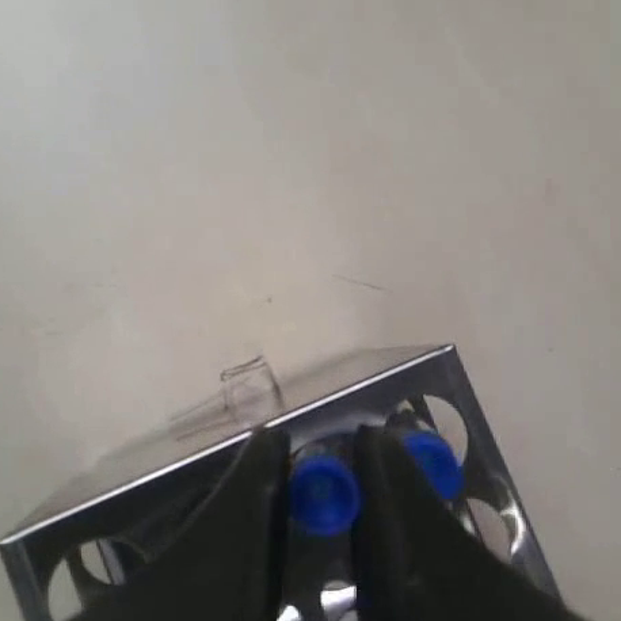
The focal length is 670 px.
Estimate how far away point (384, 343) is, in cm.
24.8
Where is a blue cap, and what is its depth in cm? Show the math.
Location: (323, 487)
Edges: (324, 456), (324, 534)
Size in pixels = 534 − 456 = 78 px
True size ≈ 1.2 cm
Depth = focal length × true size / size in pixels = 670 × 1.2 / 78 = 10.3 cm
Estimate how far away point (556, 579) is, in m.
0.247
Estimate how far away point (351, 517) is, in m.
0.106
